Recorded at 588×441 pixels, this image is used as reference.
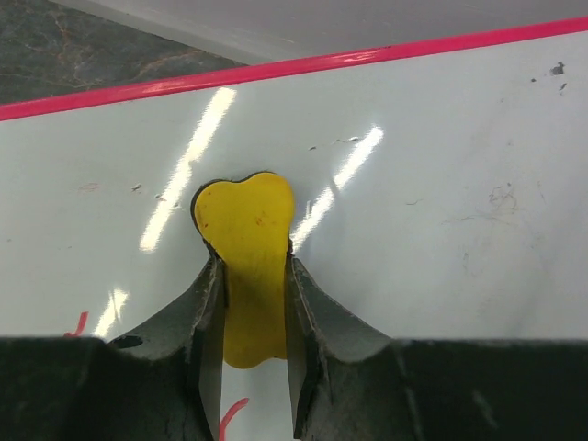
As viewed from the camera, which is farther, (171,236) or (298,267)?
(171,236)

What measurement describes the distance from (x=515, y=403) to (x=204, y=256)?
14.1cm

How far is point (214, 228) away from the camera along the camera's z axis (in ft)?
0.455

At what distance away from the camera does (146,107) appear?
0.485 ft

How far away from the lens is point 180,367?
0.060 metres

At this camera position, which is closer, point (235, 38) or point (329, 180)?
point (329, 180)

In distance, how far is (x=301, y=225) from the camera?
6.60 inches

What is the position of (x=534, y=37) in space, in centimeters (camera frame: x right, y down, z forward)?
(9.5, -7.3, 16.6)

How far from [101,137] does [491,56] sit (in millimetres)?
157

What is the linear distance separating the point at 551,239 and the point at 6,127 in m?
0.228

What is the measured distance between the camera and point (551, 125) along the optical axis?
0.172 meters

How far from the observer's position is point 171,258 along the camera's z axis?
0.529 feet

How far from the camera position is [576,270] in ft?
0.618

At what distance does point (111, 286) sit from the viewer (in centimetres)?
16.0

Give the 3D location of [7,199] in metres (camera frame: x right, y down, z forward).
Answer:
(-0.112, -0.008, 0.146)

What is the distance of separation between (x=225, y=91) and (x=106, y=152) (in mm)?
52

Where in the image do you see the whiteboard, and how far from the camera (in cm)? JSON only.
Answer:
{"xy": [443, 138], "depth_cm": 16.8}

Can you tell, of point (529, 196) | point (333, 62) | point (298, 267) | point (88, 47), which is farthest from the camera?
point (88, 47)

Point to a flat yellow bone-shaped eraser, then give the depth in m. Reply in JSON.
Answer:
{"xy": [245, 211], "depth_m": 0.140}
